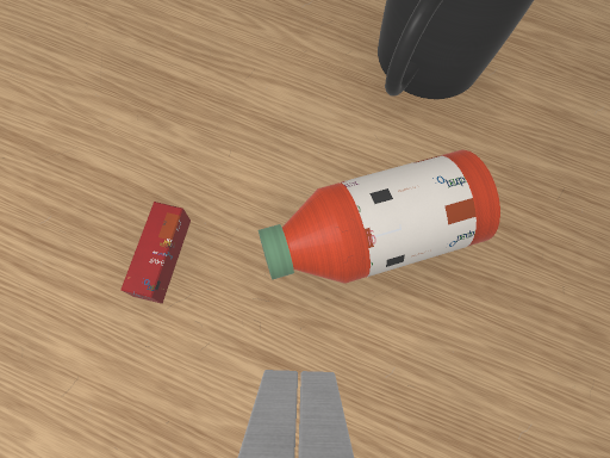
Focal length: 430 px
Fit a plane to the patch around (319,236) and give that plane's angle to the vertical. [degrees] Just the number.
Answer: 56
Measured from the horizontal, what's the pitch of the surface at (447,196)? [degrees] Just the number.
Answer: 9
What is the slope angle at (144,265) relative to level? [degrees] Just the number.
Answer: 0
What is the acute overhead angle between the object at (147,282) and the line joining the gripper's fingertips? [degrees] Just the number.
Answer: 79
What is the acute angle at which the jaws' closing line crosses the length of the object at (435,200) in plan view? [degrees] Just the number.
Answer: 19
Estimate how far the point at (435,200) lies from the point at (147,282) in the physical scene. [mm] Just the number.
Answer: 168
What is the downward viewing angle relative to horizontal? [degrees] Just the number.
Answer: 71
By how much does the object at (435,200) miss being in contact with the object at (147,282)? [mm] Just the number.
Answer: 49
